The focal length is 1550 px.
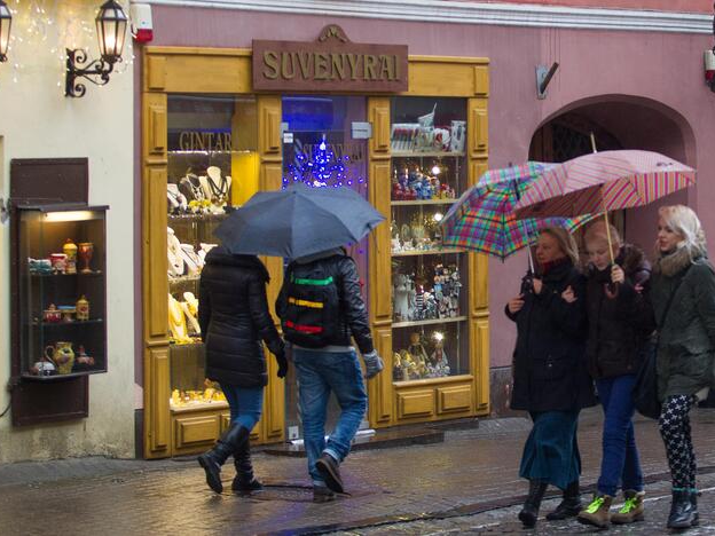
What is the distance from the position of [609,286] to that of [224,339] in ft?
8.59

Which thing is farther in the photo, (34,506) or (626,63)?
(626,63)

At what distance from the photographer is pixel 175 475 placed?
1123 centimetres

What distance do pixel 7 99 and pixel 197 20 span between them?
1.78 metres

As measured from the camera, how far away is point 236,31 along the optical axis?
487 inches

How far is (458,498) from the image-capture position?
10168mm

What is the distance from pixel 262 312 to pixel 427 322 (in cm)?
402

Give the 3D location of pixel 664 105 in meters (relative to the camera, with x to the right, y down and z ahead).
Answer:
(3.05, -1.61, 15.40)

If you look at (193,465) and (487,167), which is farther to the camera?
(487,167)

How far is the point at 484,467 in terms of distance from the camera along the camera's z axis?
11.5 meters

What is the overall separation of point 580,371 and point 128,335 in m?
4.05

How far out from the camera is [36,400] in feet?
37.2

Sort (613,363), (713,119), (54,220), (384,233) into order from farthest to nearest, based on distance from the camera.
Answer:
(713,119) → (384,233) → (54,220) → (613,363)

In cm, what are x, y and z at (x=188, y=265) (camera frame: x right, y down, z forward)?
(-134, -2, 1232)

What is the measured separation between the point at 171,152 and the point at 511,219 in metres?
3.53

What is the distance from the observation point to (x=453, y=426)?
1380cm

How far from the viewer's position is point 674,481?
912 centimetres

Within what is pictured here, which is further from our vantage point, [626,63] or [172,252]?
[626,63]

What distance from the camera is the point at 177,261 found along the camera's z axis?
1221 cm

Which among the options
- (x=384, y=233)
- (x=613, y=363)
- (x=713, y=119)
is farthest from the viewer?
(x=713, y=119)

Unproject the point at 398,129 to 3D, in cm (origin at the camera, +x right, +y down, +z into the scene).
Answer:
(36, -121, 1354)

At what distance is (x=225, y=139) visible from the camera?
12.5 m

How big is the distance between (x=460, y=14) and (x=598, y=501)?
232 inches
